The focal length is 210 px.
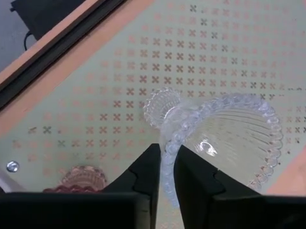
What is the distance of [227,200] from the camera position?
5.1 cm

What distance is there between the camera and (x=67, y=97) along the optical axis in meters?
0.169

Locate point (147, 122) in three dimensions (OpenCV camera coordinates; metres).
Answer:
(-0.005, 0.007, 0.189)

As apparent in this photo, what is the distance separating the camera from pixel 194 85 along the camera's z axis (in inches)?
7.83

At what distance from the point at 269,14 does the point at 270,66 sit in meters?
0.052

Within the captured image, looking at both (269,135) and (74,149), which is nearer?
(269,135)

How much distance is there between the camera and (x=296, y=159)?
0.402 meters

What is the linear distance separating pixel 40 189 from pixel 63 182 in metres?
0.020

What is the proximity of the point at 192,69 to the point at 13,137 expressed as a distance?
166 millimetres

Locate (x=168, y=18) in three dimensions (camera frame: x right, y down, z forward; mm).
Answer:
(14, -87, 188)

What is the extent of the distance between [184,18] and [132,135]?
119mm

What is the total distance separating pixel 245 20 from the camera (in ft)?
0.677

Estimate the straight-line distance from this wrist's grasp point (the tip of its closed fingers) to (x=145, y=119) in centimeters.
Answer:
8.2

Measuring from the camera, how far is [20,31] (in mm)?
946

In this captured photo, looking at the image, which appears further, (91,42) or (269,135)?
(91,42)

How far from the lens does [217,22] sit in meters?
0.200

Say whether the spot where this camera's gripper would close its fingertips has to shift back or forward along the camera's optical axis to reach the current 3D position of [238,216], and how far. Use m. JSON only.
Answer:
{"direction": "back", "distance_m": 0.065}

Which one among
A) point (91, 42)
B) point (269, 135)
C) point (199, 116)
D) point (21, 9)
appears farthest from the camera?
point (21, 9)

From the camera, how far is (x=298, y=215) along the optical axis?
0.117ft

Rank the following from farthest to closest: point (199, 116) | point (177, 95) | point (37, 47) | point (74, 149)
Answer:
point (37, 47)
point (177, 95)
point (74, 149)
point (199, 116)

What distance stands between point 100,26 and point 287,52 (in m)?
0.244

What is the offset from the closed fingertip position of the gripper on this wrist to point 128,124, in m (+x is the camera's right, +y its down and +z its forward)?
(-0.028, -0.011, 0.076)

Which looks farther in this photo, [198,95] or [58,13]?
[58,13]

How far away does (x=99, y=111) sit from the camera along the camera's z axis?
178 millimetres

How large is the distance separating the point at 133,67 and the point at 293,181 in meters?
0.398

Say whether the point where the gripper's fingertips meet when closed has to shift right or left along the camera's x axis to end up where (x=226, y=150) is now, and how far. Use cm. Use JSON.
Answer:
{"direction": "right", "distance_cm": 4.5}

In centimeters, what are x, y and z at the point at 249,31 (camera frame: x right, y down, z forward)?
(9.6, -8.3, 20.8)
